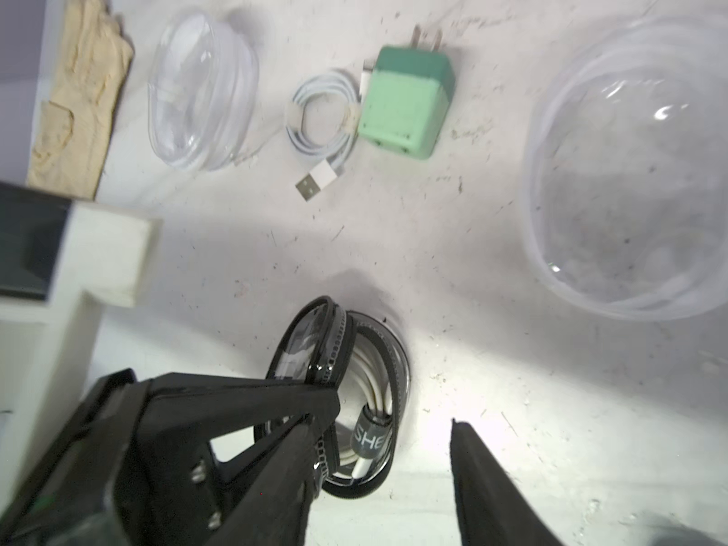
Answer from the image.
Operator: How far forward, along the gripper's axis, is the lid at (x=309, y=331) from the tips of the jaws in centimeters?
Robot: 7.6
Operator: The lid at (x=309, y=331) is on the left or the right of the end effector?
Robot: left
